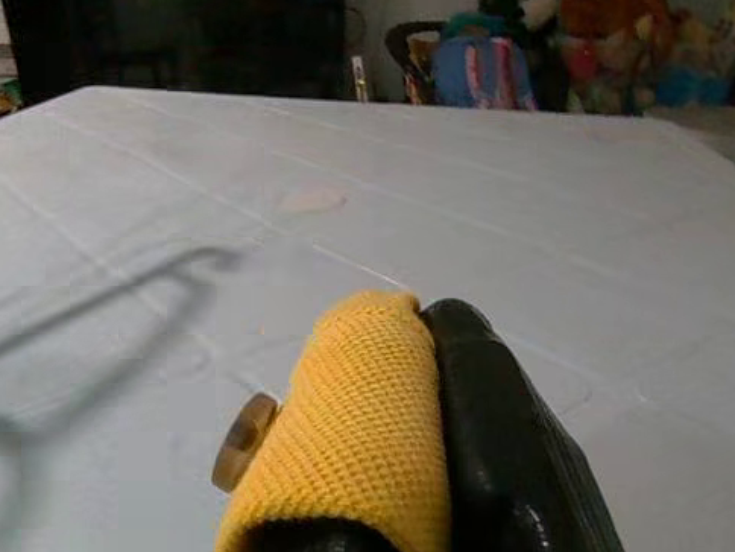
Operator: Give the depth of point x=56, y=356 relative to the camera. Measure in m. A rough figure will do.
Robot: around 0.27 m
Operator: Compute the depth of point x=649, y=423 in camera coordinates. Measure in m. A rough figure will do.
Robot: around 0.24 m
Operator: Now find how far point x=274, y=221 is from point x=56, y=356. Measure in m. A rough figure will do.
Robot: around 0.18 m
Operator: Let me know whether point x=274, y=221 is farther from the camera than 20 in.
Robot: no
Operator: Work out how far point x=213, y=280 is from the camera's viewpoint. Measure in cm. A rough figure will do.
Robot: around 34 cm
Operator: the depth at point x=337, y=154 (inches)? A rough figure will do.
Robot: around 22 in
